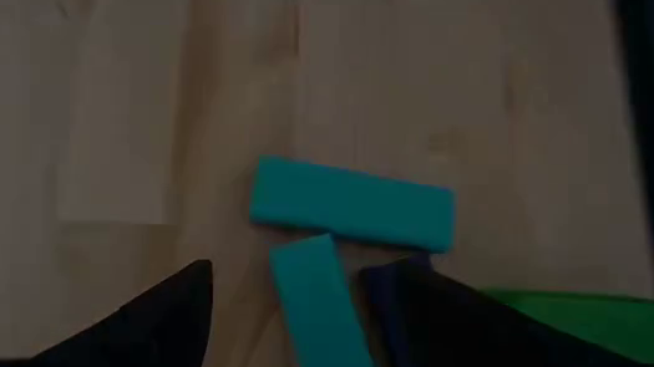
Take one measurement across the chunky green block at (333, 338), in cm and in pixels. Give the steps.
True size ≈ 2.4 cm
Edge pixels: (295, 351), (362, 330)
Size in pixels = √((362 − 295)² + (351 − 330)²) = 70 px
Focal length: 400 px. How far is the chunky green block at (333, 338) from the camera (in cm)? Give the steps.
Distance = focal length × true size ÷ size in pixels = 400 × 2.4 ÷ 70 = 13.7 cm
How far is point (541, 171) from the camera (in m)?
0.173
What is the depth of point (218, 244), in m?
0.160
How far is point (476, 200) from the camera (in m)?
0.169
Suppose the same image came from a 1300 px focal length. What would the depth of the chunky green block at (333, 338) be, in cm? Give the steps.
Distance = focal length × true size ÷ size in pixels = 1300 × 2.4 ÷ 70 = 44.6 cm
